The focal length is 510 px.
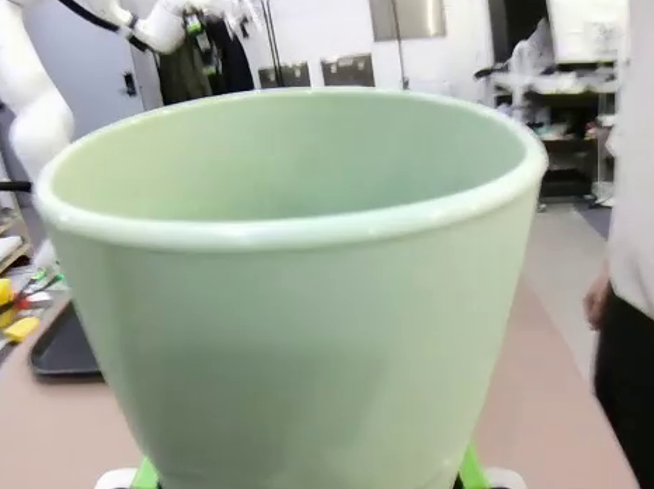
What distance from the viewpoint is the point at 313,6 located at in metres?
4.00

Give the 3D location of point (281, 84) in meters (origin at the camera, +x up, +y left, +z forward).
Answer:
(1.371, 0.377, 4.196)

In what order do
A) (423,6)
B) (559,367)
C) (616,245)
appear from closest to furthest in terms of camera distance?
1. (559,367)
2. (616,245)
3. (423,6)

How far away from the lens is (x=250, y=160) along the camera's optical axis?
11.7cm

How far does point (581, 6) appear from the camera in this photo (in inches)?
96.24

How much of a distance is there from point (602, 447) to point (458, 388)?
1.005 ft

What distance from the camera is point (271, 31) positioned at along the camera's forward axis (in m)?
4.05

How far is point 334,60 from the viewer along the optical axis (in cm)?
415.7

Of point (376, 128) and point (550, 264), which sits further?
point (550, 264)

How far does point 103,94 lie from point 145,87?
0.40 m

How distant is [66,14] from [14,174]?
5.808ft

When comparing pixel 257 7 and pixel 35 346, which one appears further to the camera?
pixel 257 7

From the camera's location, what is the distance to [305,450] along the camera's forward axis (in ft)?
0.22

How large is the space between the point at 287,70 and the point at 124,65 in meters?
1.39

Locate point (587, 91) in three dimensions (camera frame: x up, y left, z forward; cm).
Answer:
(92.2, -154.1, 265.4)

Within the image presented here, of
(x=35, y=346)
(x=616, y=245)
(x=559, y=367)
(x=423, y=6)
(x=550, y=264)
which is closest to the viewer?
(x=559, y=367)

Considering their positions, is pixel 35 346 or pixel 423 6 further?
pixel 423 6

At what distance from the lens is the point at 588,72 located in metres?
2.75

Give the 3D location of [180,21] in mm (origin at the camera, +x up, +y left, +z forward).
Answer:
(520, 330, 1065)

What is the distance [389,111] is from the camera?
4.31 inches

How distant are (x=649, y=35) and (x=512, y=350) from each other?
0.41 metres

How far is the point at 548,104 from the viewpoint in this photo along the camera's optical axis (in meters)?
2.73
